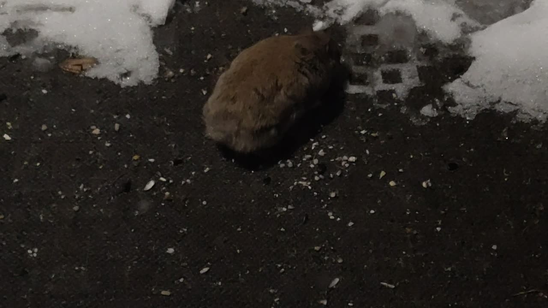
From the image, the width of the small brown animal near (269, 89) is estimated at 2.2in.
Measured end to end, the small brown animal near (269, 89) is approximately 3.9in.
